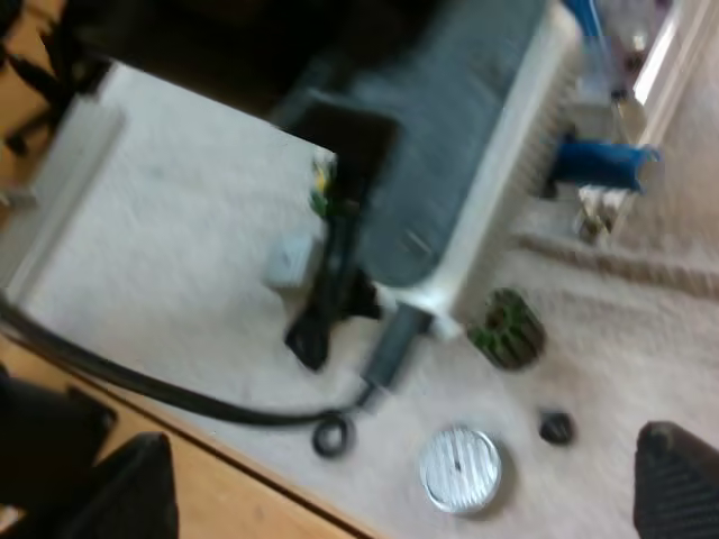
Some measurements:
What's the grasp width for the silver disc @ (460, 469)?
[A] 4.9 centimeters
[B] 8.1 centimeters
A
